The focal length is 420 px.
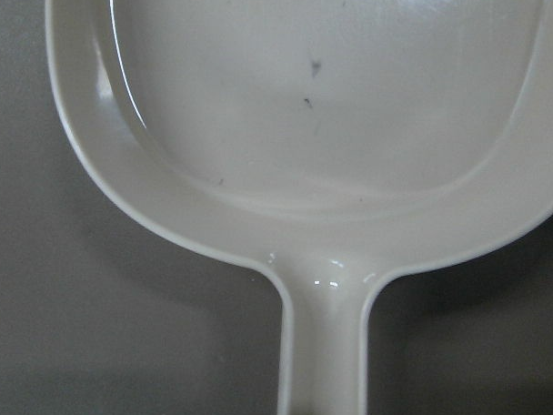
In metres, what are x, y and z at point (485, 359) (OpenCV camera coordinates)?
(0.106, 0.077, 0.213)

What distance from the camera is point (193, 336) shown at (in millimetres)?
210

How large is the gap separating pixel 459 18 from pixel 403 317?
14.7 cm

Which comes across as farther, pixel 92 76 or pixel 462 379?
pixel 462 379

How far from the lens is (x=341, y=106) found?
0.203 m

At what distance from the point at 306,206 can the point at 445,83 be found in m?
0.089

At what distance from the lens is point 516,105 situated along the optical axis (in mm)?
203

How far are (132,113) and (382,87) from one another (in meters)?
0.119

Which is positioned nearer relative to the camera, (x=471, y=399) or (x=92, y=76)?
(x=92, y=76)

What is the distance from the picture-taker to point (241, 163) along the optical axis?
204mm

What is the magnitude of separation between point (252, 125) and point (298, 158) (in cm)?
2.7

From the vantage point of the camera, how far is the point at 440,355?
0.212m

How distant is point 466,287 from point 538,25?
131 millimetres

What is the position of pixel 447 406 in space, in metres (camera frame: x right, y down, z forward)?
(0.087, 0.101, 0.213)

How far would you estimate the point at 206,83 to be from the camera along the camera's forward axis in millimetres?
201

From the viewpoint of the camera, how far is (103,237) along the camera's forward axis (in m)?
0.207

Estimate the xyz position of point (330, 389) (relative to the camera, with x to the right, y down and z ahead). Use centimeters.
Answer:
(2.1, 7.1, 16.5)

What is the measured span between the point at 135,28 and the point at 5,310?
0.495ft

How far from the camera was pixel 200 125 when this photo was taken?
0.202 metres

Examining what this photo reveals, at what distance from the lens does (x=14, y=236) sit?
0.677 feet

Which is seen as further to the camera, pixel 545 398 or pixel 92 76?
pixel 545 398
